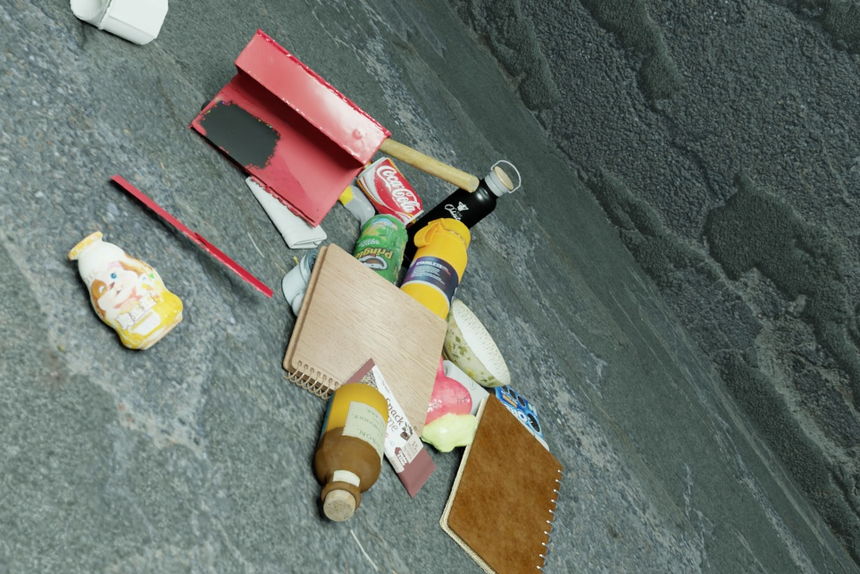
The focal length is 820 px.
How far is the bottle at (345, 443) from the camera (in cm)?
83.3
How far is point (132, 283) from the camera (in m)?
0.695
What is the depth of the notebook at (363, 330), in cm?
96.9
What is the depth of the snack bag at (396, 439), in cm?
93.8
